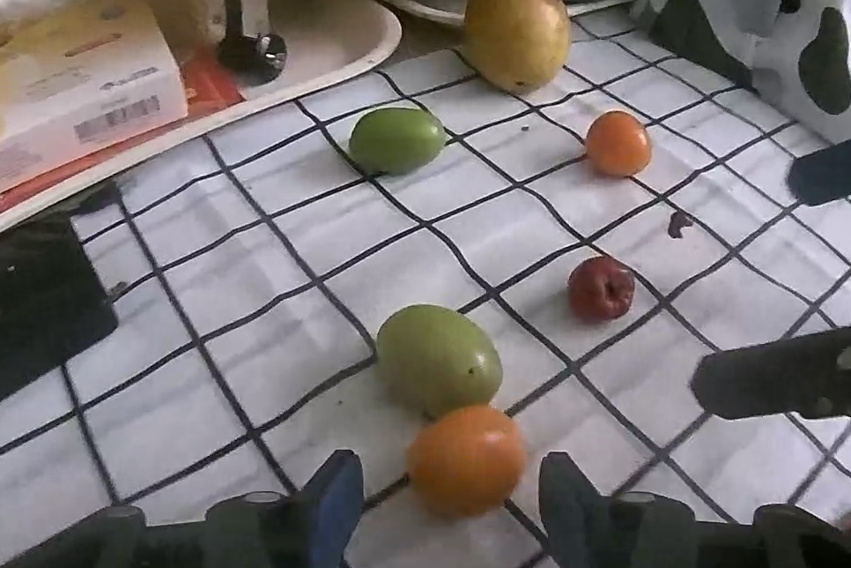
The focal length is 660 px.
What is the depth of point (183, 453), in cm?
17.8
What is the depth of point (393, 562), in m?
0.162
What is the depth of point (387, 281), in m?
0.225
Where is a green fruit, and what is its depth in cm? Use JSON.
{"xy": [439, 363], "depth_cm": 17.7}
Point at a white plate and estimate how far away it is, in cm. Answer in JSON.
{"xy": [336, 33], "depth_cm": 32.6}
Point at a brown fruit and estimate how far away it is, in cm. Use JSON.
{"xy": [517, 18], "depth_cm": 28.0}
